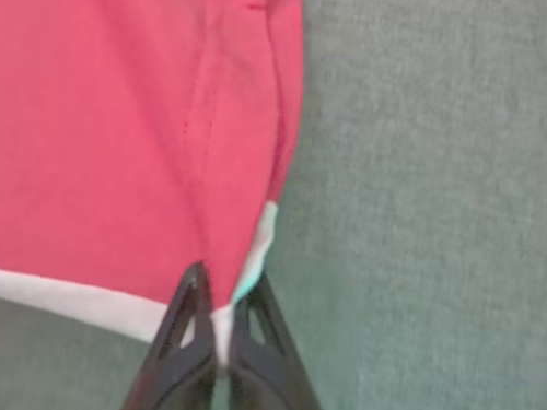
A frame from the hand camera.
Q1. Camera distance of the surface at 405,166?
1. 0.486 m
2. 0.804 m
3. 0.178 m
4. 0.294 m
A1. 3

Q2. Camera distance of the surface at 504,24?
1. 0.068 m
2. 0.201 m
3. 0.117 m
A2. 2

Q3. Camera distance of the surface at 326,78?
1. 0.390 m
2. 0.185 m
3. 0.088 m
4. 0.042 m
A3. 2

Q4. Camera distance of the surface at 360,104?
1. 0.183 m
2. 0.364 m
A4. 1

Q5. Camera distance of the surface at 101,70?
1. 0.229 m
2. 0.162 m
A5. 2

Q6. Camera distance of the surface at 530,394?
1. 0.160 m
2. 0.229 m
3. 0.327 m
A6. 1

